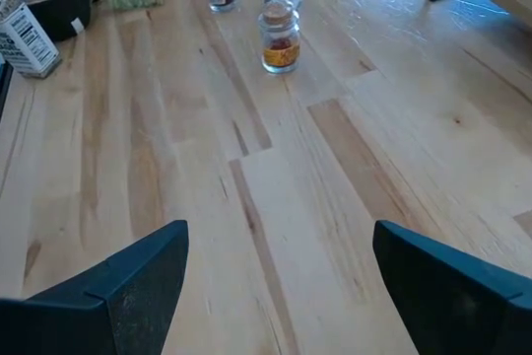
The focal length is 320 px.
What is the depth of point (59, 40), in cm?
44.2
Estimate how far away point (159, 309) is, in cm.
8.3
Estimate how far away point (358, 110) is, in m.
0.29
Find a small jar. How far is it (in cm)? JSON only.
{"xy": [278, 19], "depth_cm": 29.8}
